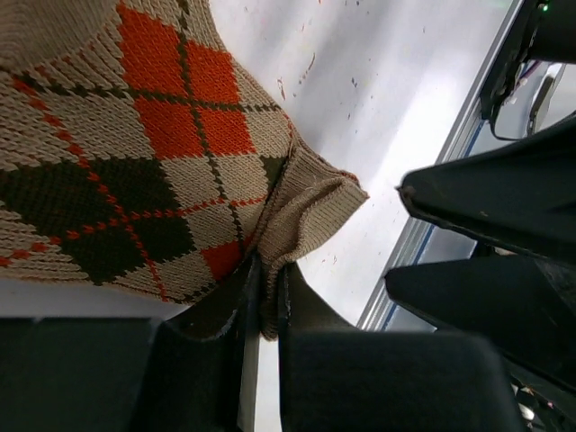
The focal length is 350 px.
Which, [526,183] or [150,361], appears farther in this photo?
[526,183]

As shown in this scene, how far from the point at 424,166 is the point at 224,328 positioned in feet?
0.89

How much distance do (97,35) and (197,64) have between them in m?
0.03

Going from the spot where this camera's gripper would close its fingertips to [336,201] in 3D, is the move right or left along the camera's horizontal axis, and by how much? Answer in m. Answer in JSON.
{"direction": "right", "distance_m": 0.025}

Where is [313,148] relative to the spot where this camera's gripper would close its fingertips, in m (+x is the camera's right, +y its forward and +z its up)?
(0.018, 0.014, 0.050)

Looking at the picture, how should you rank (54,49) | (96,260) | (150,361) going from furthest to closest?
(96,260), (54,49), (150,361)

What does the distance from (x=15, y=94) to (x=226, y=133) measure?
5.4cm

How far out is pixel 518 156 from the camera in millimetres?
100

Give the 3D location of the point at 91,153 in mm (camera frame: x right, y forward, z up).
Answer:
(-45, 80, 15)

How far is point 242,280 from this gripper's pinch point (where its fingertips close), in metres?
0.04

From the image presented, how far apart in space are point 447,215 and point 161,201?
7.9 cm

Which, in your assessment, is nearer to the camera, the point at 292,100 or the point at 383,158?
the point at 292,100

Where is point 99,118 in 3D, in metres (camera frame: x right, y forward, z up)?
(-0.042, 0.078, 0.022)

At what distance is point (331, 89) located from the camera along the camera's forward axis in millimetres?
157

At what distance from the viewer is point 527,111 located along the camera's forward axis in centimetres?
62.0

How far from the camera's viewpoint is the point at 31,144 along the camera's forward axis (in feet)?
0.23

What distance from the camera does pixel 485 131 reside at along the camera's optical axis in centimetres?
41.3

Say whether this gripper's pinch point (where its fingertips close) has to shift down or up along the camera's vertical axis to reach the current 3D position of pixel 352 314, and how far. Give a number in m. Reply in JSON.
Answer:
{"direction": "down", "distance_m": 0.064}

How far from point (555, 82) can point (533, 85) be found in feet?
0.27

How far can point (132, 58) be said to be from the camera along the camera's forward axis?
0.259 ft

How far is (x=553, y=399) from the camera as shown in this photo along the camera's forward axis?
11.5cm

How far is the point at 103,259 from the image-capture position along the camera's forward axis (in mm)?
93

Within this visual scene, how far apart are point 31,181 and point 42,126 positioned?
0.01 m

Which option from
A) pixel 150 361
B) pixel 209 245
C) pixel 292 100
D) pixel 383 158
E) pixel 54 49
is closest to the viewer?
pixel 150 361

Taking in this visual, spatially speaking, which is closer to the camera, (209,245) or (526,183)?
(526,183)

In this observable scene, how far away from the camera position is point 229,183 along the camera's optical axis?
0.378ft

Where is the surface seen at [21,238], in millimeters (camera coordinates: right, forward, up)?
(-58, 76, -5)
